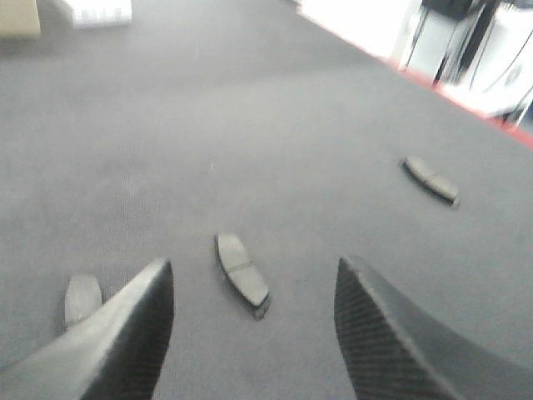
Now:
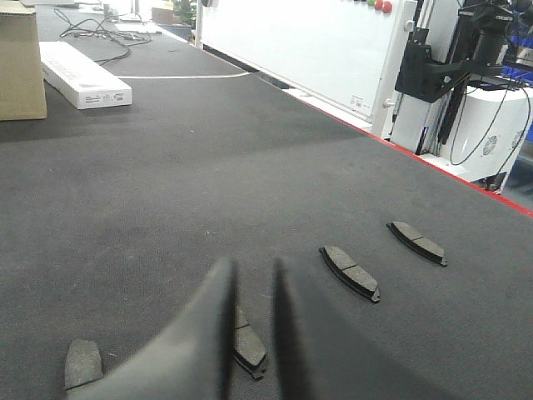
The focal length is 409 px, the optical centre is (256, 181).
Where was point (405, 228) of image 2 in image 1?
[419, 165]
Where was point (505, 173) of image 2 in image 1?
[524, 105]
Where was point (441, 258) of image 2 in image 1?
[455, 198]
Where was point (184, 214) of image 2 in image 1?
[187, 146]
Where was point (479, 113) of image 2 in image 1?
[508, 37]
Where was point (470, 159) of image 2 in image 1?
[490, 90]
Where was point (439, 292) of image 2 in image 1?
[448, 233]
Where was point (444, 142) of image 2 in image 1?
[465, 71]
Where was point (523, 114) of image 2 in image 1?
out of view
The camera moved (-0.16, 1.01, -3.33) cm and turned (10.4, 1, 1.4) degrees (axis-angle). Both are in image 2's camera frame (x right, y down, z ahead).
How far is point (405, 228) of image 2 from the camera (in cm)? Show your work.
Match in image 1: (419, 165)
Lens distortion: small
Without the rotation = (419, 165) rotated by (-10.4, -1, -1.4) degrees = (413, 236)
Shift in x = 413 - 405 = 8 px, too small to triangulate
Depth by eye ≈ 67.6 cm
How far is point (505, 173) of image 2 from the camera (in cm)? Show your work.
Match in image 1: (524, 105)
Lens distortion: small
Without the rotation = (524, 105) rotated by (-10.4, -1, -1.4) degrees = (508, 174)
Shift in x = 508 - 505 = 3 px, too small to triangulate
Depth by eye ≈ 192.6 cm
